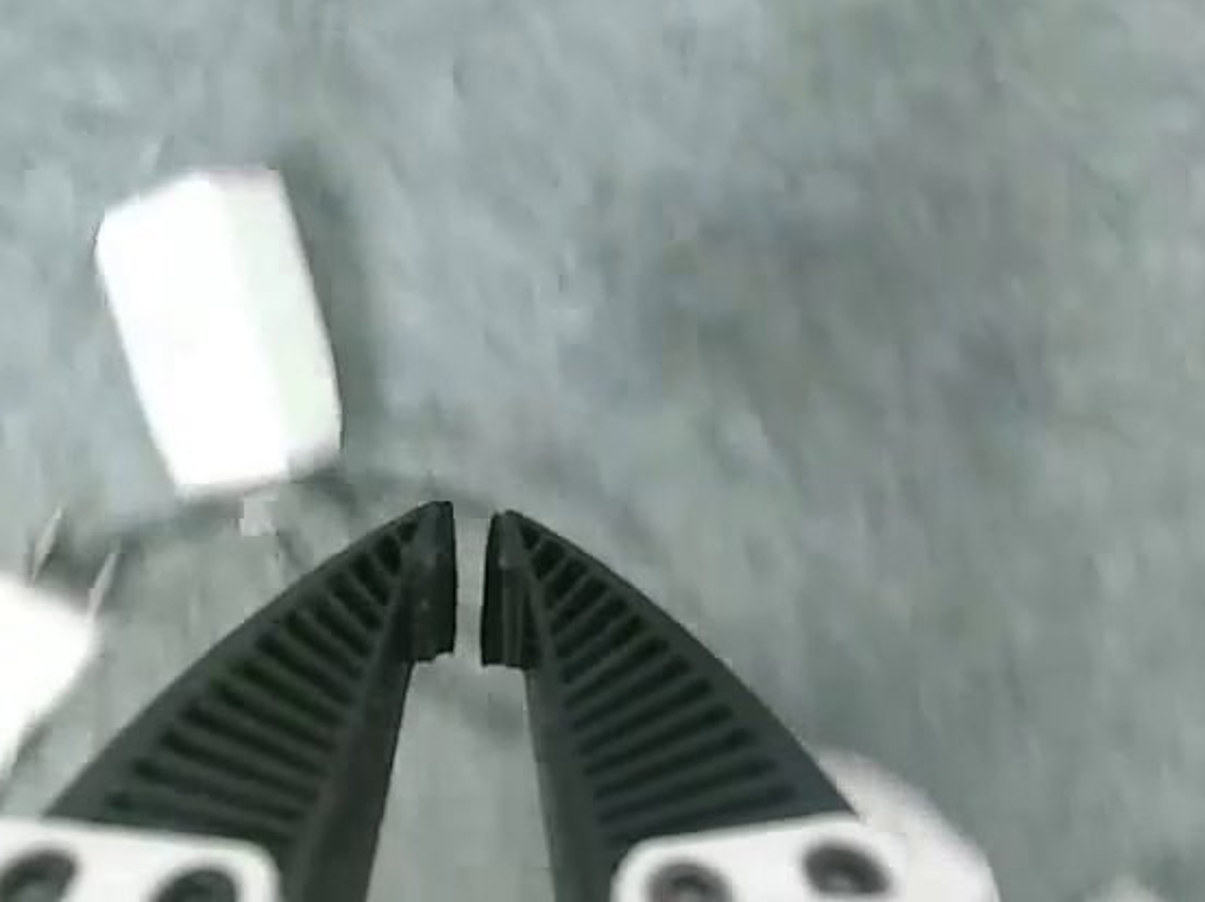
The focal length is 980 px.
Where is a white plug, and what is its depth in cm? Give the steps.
Location: (201, 258)
Edge pixels: (179, 182), (265, 483)
Size in pixels = √((265 - 179)² + (483 - 182)²) = 313 px
Real size ≈ 5.8 cm
Depth = focal length · real size / size in pixels = 980 · 5.8 / 313 = 18.2 cm
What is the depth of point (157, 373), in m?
0.184
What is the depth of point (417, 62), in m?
0.193
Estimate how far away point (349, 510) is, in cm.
19.4
